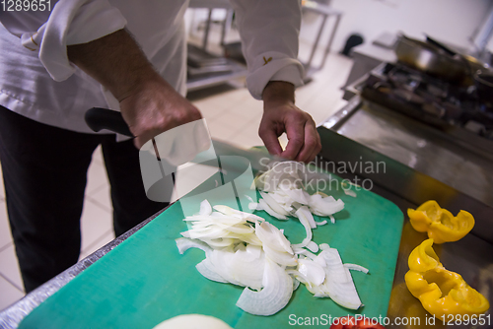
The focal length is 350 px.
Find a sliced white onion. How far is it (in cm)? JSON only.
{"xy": [338, 281], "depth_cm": 40.2}
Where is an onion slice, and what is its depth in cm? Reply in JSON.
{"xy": [268, 293], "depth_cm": 36.6}
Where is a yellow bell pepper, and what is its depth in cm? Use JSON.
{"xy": [441, 286], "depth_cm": 40.1}
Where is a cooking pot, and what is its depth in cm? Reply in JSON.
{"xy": [437, 60], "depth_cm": 95.4}
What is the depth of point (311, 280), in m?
0.392
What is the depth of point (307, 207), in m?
0.490
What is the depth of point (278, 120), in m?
0.507
